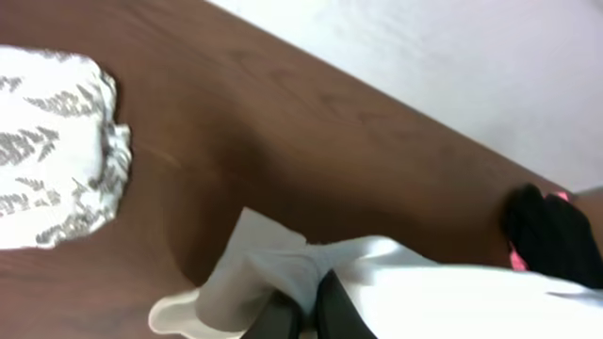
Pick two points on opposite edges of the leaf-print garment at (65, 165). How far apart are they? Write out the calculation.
True size ≈ 23.5 cm
Edge pixels: (65, 54), (65, 239)
Size in the image = 239 - 54 = 185 px
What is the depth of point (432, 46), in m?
0.602
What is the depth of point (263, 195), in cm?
49.6
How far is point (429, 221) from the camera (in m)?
0.634
